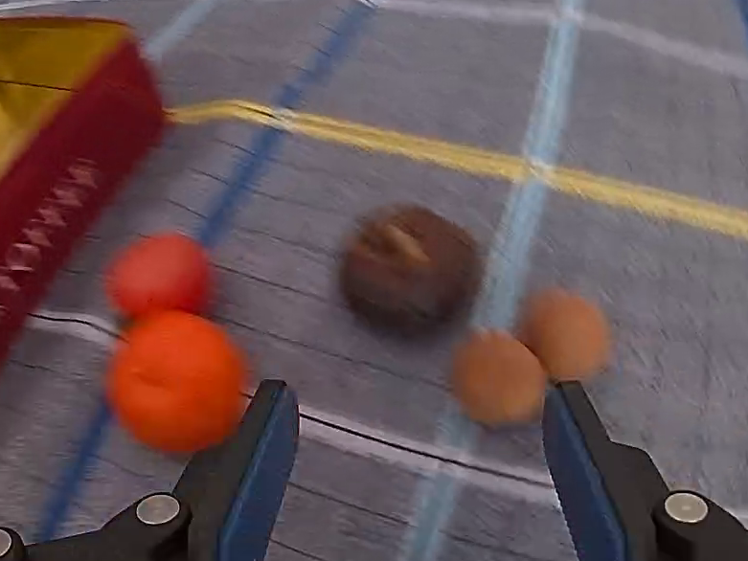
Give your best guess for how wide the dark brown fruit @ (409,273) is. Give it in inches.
Approximately 1.5 in

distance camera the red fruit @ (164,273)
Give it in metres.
Approximately 0.159 m

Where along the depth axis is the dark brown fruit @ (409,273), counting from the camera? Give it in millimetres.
Approximately 159 mm

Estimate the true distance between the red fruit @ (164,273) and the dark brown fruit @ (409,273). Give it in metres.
Approximately 0.071 m

